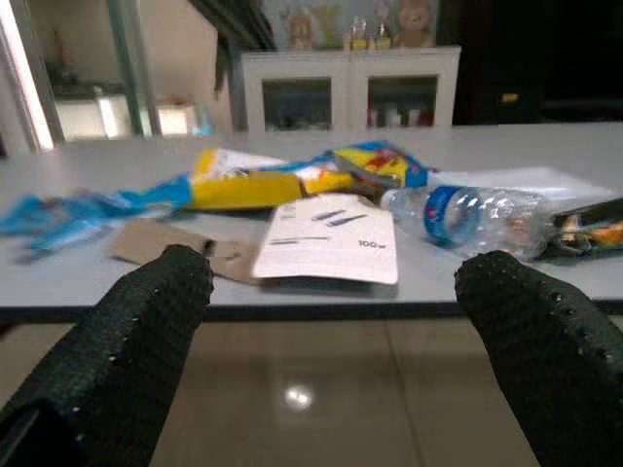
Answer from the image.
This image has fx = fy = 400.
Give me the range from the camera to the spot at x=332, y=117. 1284 millimetres
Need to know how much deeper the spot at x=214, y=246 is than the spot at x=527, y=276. 247 millimetres
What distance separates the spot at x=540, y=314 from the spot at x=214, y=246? 284 millimetres
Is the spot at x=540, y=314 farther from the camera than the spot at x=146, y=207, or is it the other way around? the spot at x=146, y=207
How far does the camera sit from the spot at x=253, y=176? 372 millimetres
